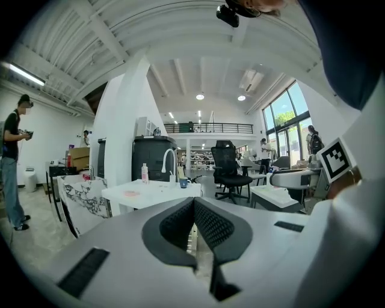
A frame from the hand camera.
Of the point at (223, 130) and the point at (124, 84), the one with the larger depth is the point at (223, 130).
Between the cup near (183, 183) and the point at (264, 192), the distance is 0.7 m.
The picture puts the cup near (183, 183) at a depth of 0.8 m.
The picture puts the point at (171, 189) at a depth of 0.8 m.
The vector from the point at (164, 86) to the point at (124, 84) has a length of 5.9 m.
distance from the point at (204, 86) to the point at (205, 101) is roughly 1.0 m
Depth comparison of the point at (204, 86) and the point at (264, 192): the farther is the point at (204, 86).
From the lens, the point at (164, 86) is about 5.2 m away.
